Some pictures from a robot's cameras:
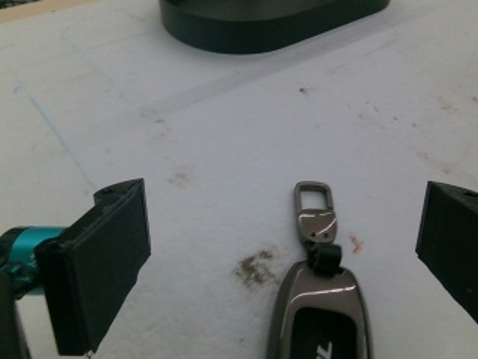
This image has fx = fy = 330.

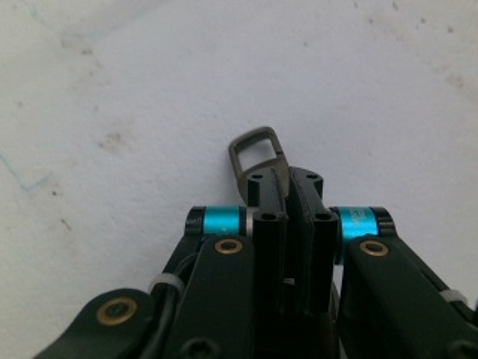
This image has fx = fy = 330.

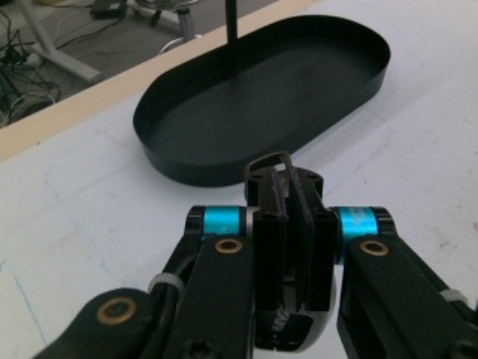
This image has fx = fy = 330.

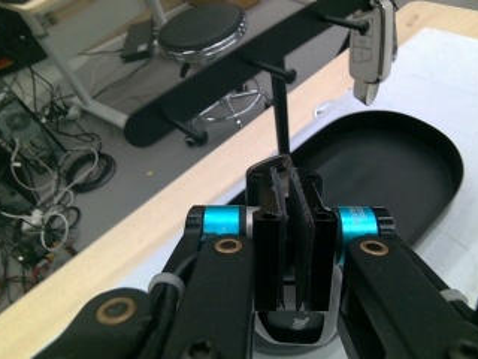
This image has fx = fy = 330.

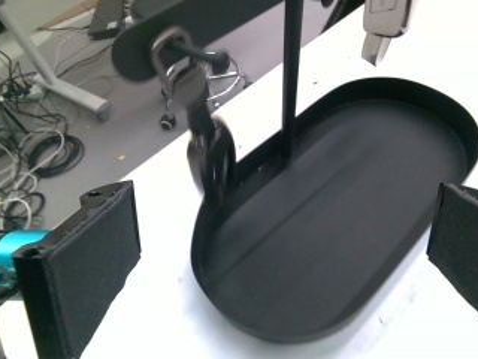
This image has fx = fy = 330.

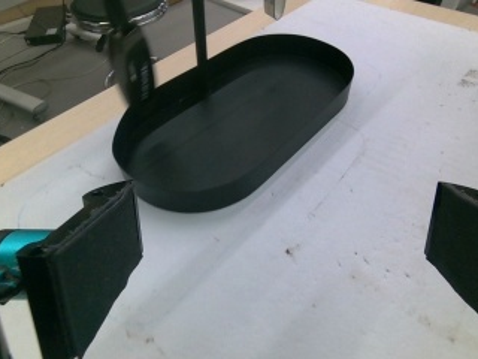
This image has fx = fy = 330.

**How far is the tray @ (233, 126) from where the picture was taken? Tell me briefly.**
Depth: 349 mm.

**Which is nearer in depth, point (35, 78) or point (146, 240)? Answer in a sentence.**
Point (146, 240) is nearer the lens.

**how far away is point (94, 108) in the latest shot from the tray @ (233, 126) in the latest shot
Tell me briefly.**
approx 188 mm

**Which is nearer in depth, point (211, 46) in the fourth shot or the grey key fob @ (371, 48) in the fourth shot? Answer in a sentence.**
The grey key fob @ (371, 48) in the fourth shot is closer to the camera.

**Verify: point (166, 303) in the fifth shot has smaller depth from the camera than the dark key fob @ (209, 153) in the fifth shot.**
no

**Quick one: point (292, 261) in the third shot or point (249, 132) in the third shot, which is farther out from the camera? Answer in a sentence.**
That's point (249, 132) in the third shot.

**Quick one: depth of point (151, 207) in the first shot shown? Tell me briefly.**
Looks like 187 mm.

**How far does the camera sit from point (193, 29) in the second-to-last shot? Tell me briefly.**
Approximately 154 mm.

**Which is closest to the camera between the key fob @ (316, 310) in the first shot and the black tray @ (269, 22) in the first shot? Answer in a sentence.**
The key fob is closer to the camera.

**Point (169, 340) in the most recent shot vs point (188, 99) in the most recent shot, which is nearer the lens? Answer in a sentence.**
That's point (169, 340) in the most recent shot.

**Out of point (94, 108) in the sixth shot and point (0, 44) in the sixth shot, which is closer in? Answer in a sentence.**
Point (94, 108) in the sixth shot is the nearer one.

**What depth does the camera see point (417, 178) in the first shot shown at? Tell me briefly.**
About 205 mm from the camera.

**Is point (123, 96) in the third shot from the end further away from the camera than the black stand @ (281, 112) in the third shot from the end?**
yes

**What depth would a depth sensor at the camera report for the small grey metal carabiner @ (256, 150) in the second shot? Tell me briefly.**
146 mm, roughly.

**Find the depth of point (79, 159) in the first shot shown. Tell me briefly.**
Depth: 208 mm.

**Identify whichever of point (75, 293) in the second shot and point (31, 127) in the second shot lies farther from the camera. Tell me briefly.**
Point (31, 127) in the second shot, I'd say.

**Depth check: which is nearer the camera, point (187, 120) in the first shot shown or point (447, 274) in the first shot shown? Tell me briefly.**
Closer: point (447, 274) in the first shot shown

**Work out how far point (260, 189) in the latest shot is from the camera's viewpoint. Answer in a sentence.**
I'd say 293 mm.

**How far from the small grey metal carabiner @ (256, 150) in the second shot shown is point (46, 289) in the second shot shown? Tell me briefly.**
roughly 103 mm

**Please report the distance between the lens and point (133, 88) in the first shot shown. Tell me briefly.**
Close to 256 mm.

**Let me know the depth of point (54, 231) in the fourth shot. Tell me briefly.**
Looks like 1249 mm.

